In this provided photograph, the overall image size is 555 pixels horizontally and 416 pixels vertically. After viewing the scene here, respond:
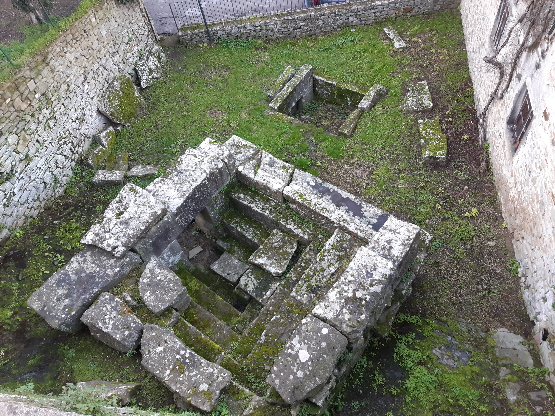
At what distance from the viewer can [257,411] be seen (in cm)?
343

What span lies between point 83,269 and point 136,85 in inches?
293

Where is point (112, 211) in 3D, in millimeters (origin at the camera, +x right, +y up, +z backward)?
(-2359, -54, -4539)

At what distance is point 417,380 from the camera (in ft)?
14.3

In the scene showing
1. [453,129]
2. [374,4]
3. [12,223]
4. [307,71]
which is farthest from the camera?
[374,4]

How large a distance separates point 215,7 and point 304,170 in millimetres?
9641

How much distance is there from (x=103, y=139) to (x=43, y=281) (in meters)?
4.27

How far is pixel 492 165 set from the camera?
22.9 ft

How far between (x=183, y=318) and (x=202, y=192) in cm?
196

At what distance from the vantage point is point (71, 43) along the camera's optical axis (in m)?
7.60

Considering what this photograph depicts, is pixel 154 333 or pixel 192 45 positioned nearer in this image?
pixel 154 333

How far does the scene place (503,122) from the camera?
21.4 ft

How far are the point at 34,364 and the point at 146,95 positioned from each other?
25.7 feet

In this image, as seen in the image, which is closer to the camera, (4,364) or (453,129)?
(4,364)

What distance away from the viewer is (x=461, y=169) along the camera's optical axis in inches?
282

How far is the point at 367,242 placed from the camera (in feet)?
15.4

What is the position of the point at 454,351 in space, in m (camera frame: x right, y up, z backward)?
(2.59, -2.09, -4.63)

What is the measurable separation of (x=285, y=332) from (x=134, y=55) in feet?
32.0

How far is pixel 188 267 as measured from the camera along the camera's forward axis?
5625 millimetres

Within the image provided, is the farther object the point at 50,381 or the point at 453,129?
the point at 453,129

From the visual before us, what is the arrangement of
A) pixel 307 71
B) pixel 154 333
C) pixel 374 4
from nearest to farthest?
1. pixel 154 333
2. pixel 307 71
3. pixel 374 4

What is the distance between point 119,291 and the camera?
14.1 ft

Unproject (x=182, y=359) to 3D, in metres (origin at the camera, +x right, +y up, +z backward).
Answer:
(-1.10, -1.74, -3.65)
